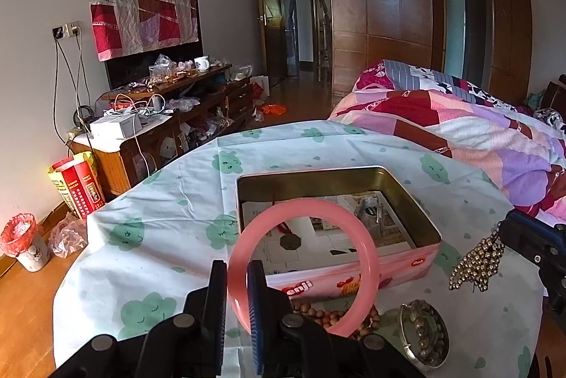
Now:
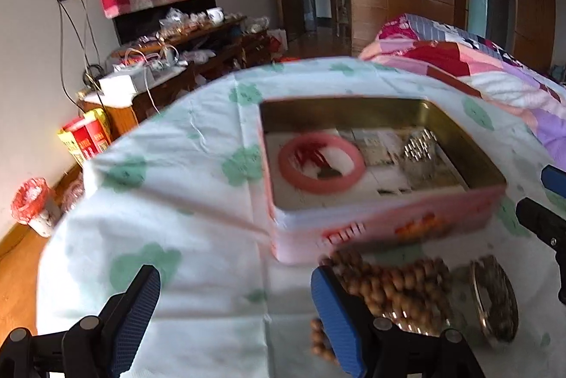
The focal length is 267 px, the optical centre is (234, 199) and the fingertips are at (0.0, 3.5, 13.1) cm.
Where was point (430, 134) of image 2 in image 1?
[382, 198]
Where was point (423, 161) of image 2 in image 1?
[372, 223]
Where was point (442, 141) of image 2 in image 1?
[393, 203]
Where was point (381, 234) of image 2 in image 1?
[327, 288]
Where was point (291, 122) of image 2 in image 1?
[264, 192]
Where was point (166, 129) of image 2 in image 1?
[158, 194]
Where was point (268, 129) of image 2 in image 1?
[244, 199]
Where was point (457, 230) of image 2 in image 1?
[395, 281]
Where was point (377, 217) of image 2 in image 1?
[324, 275]
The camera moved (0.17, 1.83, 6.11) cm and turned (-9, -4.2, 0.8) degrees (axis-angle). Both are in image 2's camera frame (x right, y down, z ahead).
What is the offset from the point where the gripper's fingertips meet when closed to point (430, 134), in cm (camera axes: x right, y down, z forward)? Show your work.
Same point in image 1: (382, 198)
Lens distortion: too large to triangulate
Estimated depth: about 19.9 cm
Right of the camera: about 18.8 cm
Down from the camera: about -6.3 cm
Offset = (right, down, depth) - fingertips = (18.8, -6.3, 19.9) - (0.0, 3.5, 13.1) = (18.8, -9.8, 6.8) cm
Would the fingertips close on that exact spot? no
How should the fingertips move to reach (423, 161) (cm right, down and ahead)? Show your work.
Same point in image 1: (372, 223)
Lens distortion: too large to triangulate
Estimated depth: about 18.2 cm
Right of the camera: about 16.0 cm
Down from the camera: about -3.2 cm
Offset = (right, down, depth) - fingertips = (16.0, -3.2, 18.2) - (0.0, 3.5, 13.1) = (16.0, -6.7, 5.1) cm
Would the fingertips close on that exact spot? no
